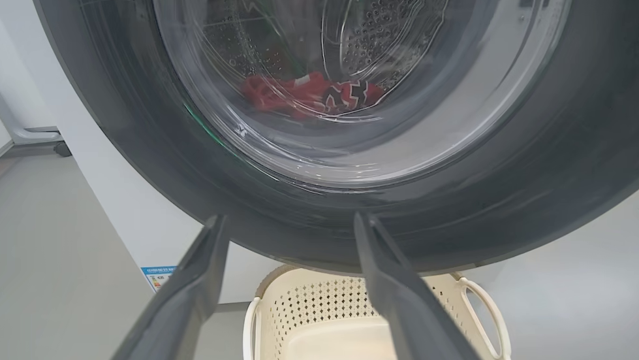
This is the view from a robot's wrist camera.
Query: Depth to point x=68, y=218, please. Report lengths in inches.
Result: 27.5 inches
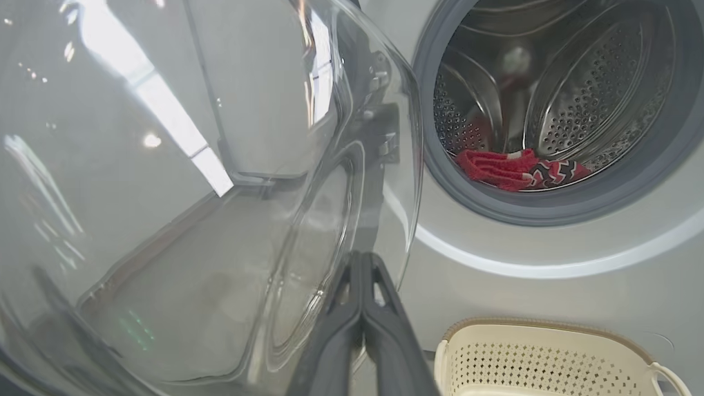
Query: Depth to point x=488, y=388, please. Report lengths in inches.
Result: 19.8 inches
